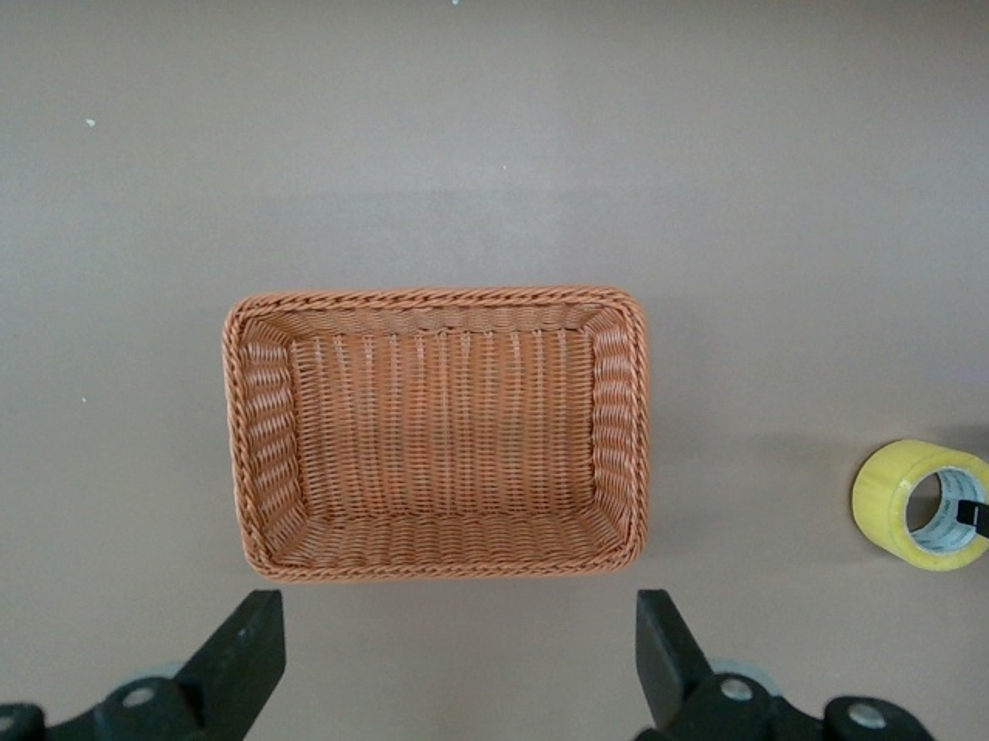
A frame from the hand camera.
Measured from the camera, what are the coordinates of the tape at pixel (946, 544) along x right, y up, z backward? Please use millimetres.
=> (418, -156, -554)
